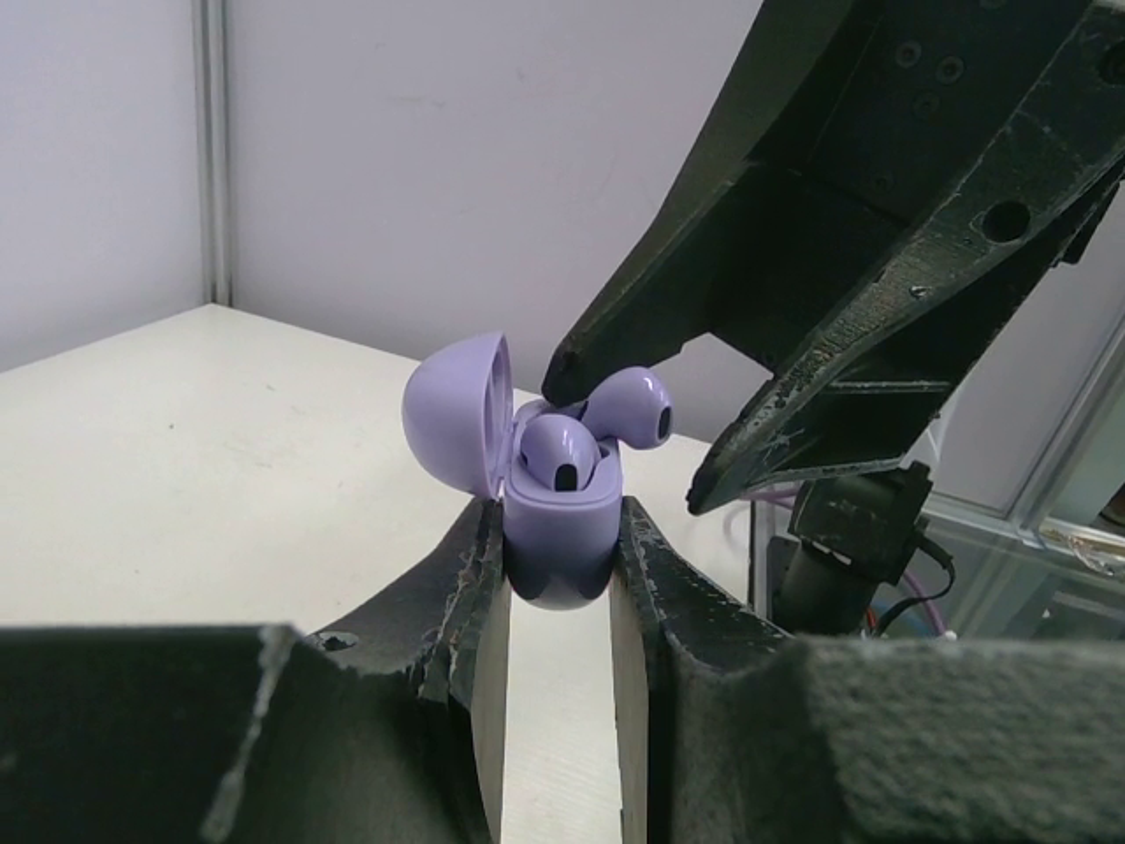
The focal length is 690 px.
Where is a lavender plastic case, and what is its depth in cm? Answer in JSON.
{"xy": [463, 426], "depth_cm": 11.0}
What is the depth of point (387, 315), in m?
0.872
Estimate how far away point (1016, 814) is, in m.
0.029
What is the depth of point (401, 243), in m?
0.831
